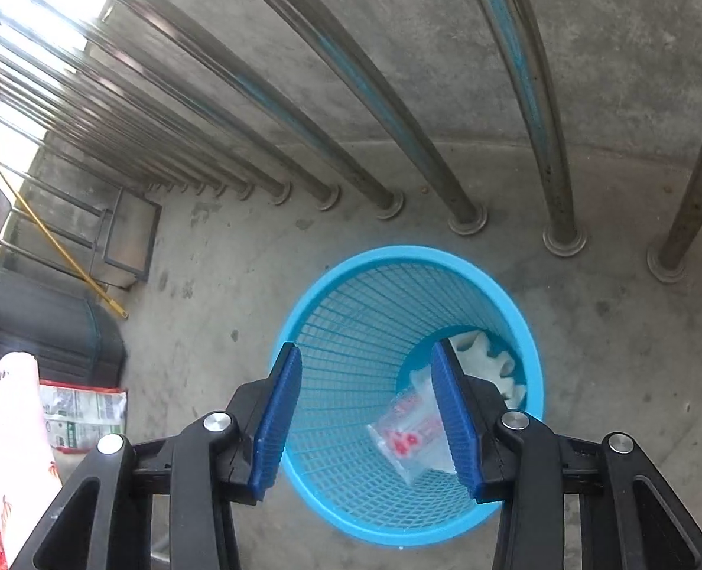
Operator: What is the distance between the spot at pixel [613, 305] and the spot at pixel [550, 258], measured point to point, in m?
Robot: 0.106 m
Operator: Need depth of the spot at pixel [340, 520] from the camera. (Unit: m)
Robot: 0.246 m
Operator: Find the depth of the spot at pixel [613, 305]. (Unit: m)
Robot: 0.356 m
